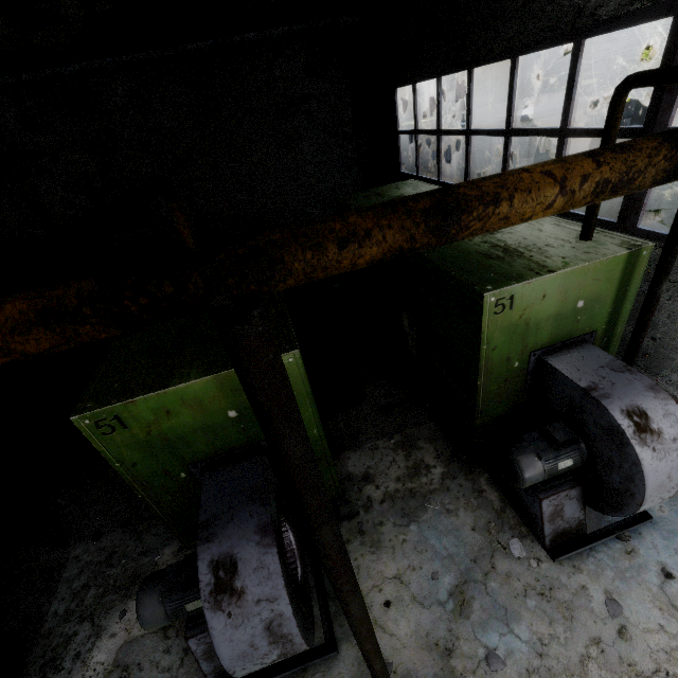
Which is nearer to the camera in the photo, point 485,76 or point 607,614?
point 607,614

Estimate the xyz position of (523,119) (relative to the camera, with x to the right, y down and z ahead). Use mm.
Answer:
(6816, -8105, 12500)

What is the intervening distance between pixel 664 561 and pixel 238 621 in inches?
180

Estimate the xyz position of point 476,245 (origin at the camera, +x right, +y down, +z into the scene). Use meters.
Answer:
(1.79, -1.22, 4.41)

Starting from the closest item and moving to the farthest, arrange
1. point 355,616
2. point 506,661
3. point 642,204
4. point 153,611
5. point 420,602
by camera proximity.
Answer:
point 355,616 → point 153,611 → point 506,661 → point 420,602 → point 642,204

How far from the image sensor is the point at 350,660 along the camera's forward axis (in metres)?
3.57

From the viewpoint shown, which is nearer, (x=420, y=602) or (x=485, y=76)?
(x=420, y=602)

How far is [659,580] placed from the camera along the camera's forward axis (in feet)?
12.0

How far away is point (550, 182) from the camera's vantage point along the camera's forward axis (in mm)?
766

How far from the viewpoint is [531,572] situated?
3.92 metres

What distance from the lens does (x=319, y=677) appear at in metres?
3.50

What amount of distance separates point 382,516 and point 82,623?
4055 mm

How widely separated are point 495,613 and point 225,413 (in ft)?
11.9

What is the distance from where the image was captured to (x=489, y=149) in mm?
12844

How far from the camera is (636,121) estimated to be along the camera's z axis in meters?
15.8

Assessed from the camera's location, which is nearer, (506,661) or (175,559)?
(506,661)

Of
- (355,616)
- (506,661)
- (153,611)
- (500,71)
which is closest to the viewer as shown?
(355,616)

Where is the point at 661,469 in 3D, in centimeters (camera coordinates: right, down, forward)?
(301, 122, 317)

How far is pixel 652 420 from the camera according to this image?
3.24 metres

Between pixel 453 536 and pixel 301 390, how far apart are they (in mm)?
2925

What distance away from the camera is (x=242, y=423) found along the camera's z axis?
11.2 feet

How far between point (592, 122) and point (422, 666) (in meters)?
18.0

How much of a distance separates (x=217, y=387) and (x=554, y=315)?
144 inches
